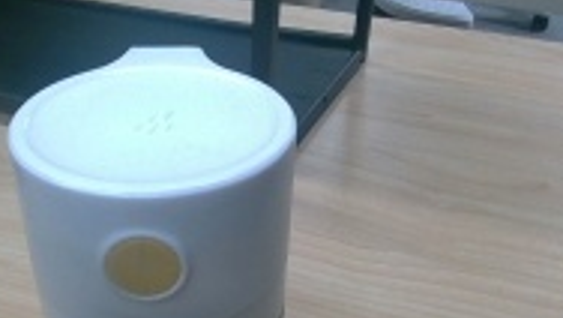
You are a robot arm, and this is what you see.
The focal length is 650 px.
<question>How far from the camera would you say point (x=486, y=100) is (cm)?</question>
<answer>52.1</answer>
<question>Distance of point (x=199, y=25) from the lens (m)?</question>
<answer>0.622</answer>
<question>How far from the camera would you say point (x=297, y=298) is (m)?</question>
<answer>0.317</answer>
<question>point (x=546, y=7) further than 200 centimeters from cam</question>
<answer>nope</answer>
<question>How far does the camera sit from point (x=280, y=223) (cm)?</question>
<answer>13.9</answer>
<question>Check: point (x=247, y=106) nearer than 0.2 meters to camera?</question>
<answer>yep</answer>
